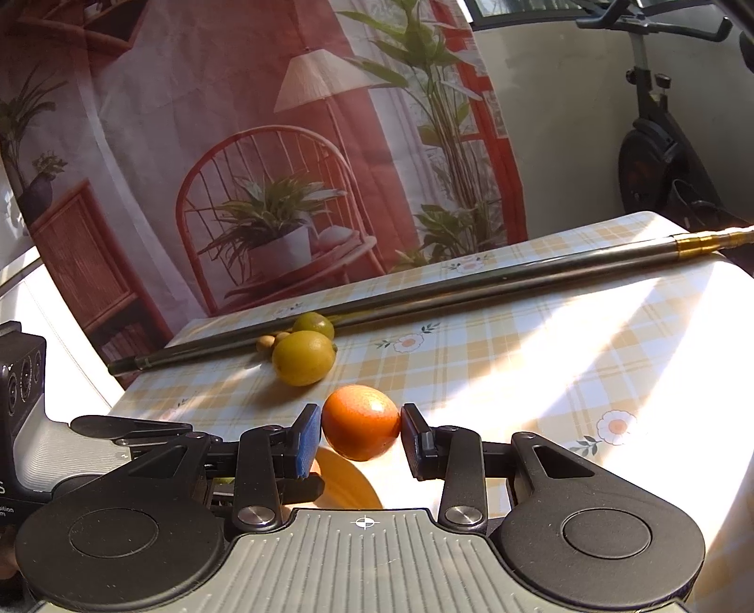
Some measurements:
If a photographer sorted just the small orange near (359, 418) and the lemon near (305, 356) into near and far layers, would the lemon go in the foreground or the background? the background
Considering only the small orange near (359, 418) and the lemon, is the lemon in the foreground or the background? the background
